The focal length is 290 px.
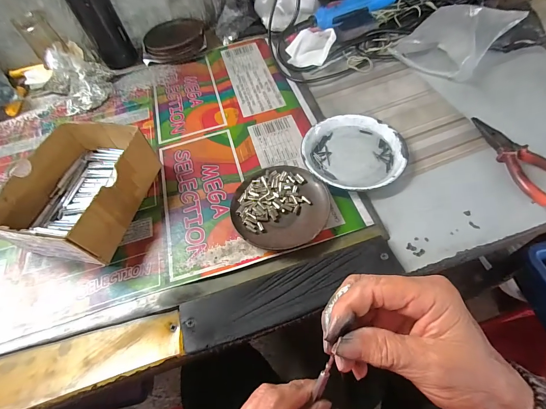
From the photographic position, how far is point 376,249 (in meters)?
0.306

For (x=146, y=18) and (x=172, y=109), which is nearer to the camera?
(x=172, y=109)

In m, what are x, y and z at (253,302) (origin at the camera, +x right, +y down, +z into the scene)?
(-0.020, 0.098, 0.290)

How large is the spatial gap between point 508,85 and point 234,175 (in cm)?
44.5

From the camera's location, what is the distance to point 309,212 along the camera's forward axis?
0.340m

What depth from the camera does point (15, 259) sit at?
0.357 meters

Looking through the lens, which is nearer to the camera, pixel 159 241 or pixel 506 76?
pixel 159 241

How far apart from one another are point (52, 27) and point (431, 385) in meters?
0.759

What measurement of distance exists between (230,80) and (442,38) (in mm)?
363

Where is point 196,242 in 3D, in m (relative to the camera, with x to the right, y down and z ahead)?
(-0.090, 0.045, 0.344)

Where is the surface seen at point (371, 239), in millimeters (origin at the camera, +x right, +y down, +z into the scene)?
(108, 38, 315)

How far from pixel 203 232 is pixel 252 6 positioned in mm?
481

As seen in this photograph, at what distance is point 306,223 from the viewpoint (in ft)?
1.079

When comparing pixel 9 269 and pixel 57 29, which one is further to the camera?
pixel 57 29

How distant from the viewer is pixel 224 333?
0.277 metres

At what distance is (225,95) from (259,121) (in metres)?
0.095

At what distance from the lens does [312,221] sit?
328 mm

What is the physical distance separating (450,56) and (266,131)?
1.044 feet

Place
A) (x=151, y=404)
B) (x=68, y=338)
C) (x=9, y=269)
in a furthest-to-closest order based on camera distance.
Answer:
(x=151, y=404) > (x=9, y=269) > (x=68, y=338)

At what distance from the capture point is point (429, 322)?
6.64 inches

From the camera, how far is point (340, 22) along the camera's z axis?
509 millimetres

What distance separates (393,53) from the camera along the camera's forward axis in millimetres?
489

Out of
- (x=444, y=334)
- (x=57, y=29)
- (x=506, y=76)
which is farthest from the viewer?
(x=57, y=29)
